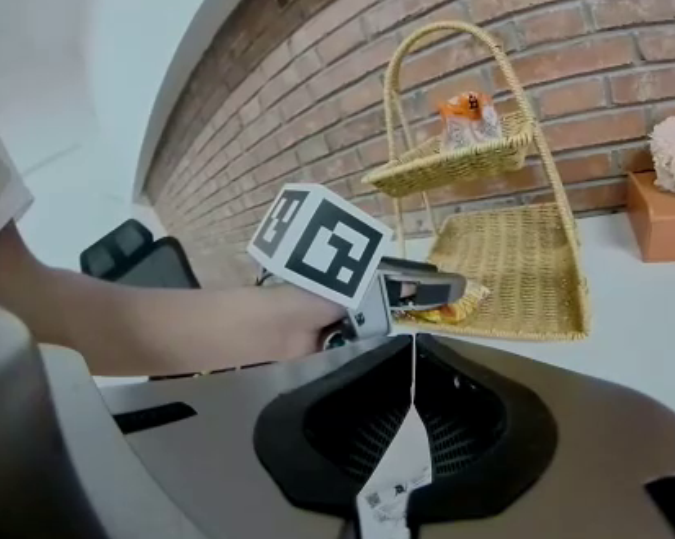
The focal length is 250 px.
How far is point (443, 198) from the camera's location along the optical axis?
441mm

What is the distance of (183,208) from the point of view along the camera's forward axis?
4.791ft

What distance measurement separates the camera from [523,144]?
0.381 ft

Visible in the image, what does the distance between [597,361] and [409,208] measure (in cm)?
43.5

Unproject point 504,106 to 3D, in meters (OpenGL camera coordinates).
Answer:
(0.249, 0.251, -0.268)

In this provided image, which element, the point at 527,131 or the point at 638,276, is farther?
the point at 638,276

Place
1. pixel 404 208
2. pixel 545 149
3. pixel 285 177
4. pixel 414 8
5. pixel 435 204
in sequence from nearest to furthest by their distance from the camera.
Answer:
pixel 545 149
pixel 414 8
pixel 435 204
pixel 404 208
pixel 285 177

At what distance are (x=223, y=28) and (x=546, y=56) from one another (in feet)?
2.64

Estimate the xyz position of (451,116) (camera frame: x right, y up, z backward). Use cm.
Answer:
(7.8, 11.0, -14.1)

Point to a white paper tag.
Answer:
[389,495]

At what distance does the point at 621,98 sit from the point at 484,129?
304mm

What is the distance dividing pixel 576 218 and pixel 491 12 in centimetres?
38.5

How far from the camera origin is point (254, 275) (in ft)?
4.25

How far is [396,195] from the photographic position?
0.23m

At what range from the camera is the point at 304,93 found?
0.48 m

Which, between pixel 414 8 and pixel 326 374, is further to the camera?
pixel 414 8

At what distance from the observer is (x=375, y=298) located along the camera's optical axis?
18.0 cm

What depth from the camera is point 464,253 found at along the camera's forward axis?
0.37 metres
